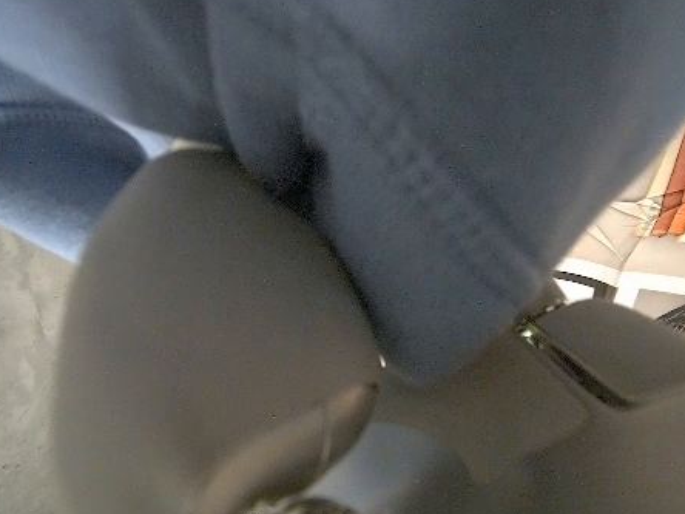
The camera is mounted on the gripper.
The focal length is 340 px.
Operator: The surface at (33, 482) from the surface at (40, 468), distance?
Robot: 1.2 inches.
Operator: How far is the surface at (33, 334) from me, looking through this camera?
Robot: 32.4 inches.
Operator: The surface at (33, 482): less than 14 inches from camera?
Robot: No.
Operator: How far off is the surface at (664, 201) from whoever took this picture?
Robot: 13.1 inches.
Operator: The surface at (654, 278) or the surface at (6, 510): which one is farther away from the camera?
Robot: The surface at (6, 510).
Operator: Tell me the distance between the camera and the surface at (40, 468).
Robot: 34.8 inches.
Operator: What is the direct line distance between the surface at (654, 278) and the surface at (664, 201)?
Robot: 3.0 inches.
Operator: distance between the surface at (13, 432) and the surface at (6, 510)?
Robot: 7.3 inches.
